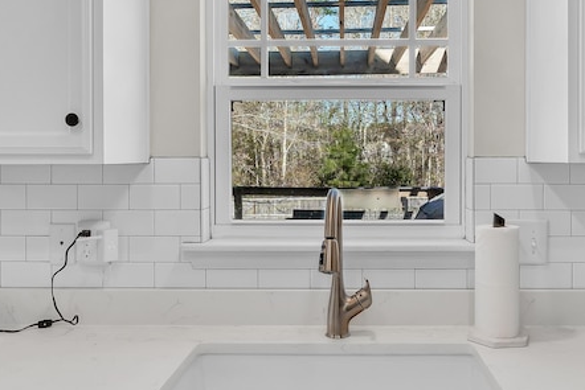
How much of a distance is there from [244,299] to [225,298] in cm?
6

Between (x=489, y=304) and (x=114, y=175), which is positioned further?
(x=114, y=175)

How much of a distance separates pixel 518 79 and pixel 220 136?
94 centimetres

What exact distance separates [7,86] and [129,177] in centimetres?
43

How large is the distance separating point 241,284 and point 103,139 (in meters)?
0.60

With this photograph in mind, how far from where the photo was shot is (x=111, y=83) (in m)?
1.60

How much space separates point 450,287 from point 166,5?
1.22m

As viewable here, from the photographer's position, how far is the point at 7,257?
6.25ft

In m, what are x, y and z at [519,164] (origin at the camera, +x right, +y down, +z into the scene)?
(0.69, -0.09, 1.77)

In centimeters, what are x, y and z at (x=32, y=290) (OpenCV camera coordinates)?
(-78, 29, 189)

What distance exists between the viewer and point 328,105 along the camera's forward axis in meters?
1.92

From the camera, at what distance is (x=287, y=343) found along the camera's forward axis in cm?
168

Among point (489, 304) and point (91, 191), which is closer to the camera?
point (489, 304)

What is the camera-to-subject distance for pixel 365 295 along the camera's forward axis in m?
1.68

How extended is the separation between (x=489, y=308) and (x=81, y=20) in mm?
1292

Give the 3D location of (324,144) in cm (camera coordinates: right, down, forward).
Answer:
(11, -16, 194)

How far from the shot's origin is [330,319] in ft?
5.60

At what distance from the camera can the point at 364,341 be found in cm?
168

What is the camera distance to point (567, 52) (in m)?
1.45

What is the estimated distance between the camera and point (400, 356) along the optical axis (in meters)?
1.65

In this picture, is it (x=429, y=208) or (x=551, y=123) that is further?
(x=429, y=208)
